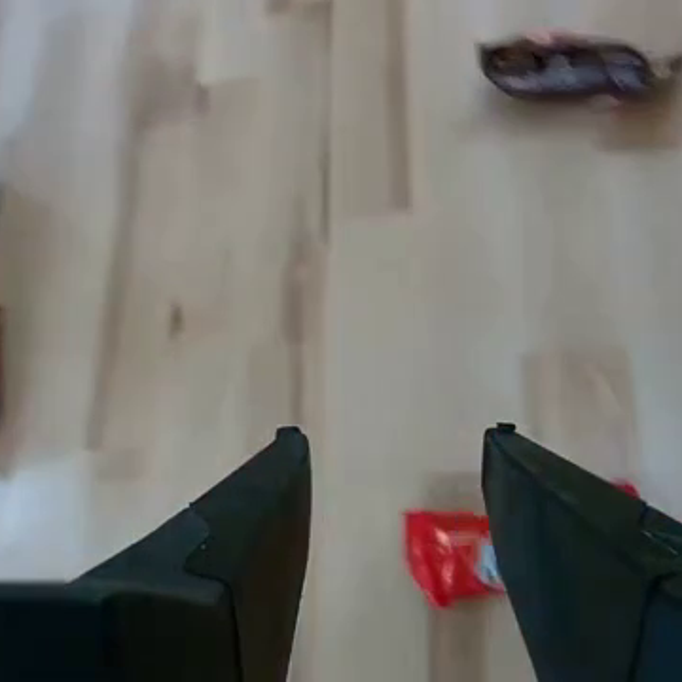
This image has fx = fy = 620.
(1) Specify the displacement of the fingertips to the red candy, resolved along the gripper's left-right, up-down and forward-back axes.
Solution: 3.2 centimetres right, 9.6 centimetres down and 9.2 centimetres forward
